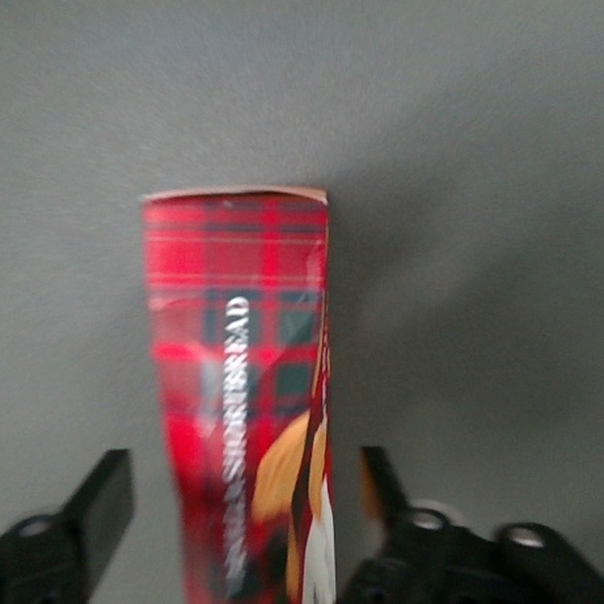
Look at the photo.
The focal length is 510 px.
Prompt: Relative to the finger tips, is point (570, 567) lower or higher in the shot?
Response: lower

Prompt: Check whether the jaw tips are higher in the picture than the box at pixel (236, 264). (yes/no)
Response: no

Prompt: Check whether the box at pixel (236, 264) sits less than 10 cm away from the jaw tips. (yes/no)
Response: yes

